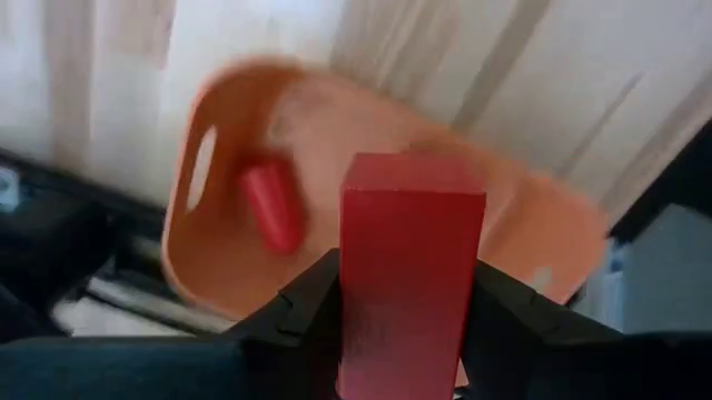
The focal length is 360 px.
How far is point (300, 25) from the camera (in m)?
0.206
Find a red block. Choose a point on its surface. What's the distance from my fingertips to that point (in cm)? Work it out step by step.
Where the fingertips would meet: pixel (392, 267), depth ≈ 11.0 cm
Red block: pixel (412, 193), depth ≈ 7.1 cm
Ahead = object depth − fingertip depth = 7.1 − 11.0 = -3.9 cm
Right of the fingertips ≈ 0.0 cm
Down from the fingertips ≈ -2.1 cm
Straight-line distance = √(ahead² + right² + down²) = √((-3.9)² + 0.0² + (-2.1)²) = 4.4 cm
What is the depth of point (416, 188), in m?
0.073
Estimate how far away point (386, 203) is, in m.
0.072
